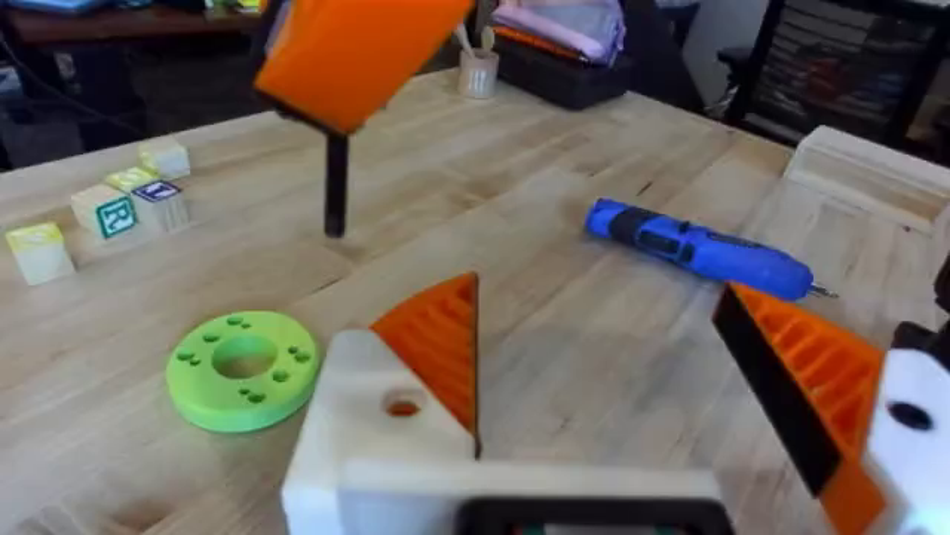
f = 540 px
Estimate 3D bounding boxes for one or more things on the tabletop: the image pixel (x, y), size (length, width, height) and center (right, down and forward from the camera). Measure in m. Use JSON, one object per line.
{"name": "green plastic disc", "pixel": [253, 370], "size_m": [0.088, 0.085, 0.021], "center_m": [-0.146, 0.068, 0.347]}

